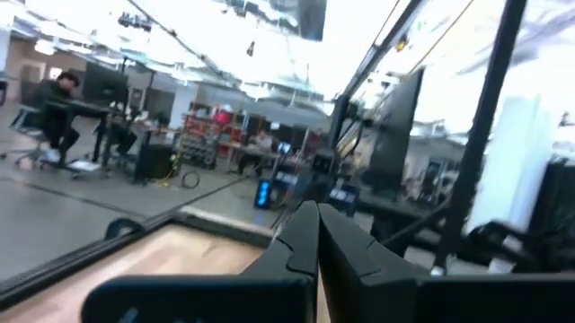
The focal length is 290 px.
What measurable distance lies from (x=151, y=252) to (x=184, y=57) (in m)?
4.932

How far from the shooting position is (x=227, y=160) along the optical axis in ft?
16.230

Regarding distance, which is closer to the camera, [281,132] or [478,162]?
[478,162]

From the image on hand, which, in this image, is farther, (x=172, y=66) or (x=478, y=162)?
(x=172, y=66)

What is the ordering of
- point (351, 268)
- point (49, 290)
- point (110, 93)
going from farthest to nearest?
point (110, 93), point (49, 290), point (351, 268)

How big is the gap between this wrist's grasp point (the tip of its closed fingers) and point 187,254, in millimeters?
571

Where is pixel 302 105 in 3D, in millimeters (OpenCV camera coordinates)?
(208, -997, 4966)

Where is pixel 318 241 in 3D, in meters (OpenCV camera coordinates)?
(0.008, 0.021, 0.080)

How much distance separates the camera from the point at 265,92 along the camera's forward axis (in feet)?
16.197

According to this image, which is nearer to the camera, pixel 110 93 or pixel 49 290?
pixel 49 290

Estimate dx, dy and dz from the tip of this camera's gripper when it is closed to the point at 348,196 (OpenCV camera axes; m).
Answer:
(0.116, 0.053, 0.524)

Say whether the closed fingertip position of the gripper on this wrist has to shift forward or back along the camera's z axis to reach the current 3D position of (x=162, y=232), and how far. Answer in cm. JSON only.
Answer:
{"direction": "forward", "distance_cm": 57.6}

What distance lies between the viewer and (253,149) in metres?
4.941

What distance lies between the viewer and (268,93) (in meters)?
4.941

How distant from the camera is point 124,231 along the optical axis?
2.031ft

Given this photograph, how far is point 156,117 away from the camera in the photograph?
180.63 inches

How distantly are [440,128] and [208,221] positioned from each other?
4.072 metres

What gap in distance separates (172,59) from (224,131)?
4.861 ft

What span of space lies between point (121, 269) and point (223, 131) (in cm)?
457.7

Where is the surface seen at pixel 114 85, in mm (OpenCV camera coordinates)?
(-2294, -1023, 3767)

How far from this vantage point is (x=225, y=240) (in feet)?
2.368

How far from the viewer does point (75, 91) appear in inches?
141.90

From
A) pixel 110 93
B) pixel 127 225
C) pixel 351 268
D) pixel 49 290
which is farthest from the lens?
pixel 110 93

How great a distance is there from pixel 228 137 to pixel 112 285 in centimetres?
503.8

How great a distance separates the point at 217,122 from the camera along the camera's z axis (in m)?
4.932

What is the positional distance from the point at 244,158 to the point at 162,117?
145.8 cm

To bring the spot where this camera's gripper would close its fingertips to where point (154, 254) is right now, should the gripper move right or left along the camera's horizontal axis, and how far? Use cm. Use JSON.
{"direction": "left", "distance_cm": 28.0}
